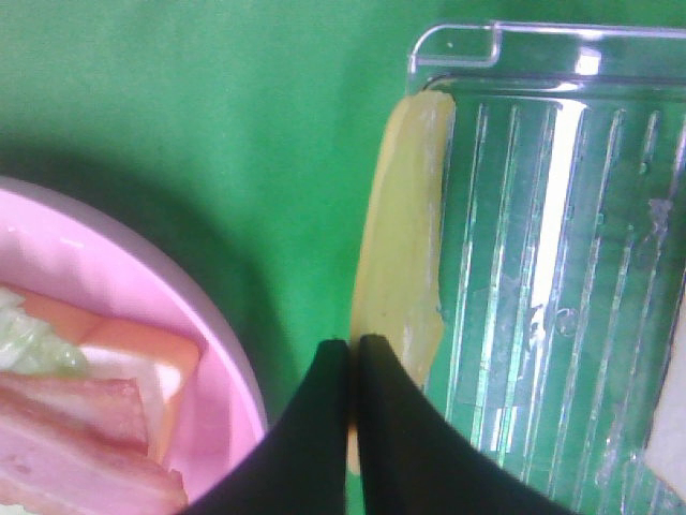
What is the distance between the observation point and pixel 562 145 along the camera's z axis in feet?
0.605

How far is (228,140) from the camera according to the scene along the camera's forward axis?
0.190 m

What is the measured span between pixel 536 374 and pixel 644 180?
0.266 feet

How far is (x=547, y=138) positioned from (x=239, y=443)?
0.525ft

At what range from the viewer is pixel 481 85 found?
7.10 inches

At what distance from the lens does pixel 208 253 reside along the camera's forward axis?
0.201 m

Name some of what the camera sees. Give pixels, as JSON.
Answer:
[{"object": "cheese slice", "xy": [406, 237]}]

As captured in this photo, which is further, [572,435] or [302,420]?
[572,435]

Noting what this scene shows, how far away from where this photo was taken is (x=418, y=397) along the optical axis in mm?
90

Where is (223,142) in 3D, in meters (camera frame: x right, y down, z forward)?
(-0.042, -0.034, 0.190)

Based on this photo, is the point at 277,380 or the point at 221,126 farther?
the point at 277,380

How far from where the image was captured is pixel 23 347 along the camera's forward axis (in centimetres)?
18.5

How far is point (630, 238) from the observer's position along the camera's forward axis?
19.1 cm

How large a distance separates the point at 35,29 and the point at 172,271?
3.73 inches

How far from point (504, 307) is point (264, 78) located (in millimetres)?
120

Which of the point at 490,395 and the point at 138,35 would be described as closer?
the point at 138,35

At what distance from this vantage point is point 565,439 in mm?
214

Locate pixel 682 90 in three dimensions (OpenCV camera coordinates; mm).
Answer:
(111, -48, 177)
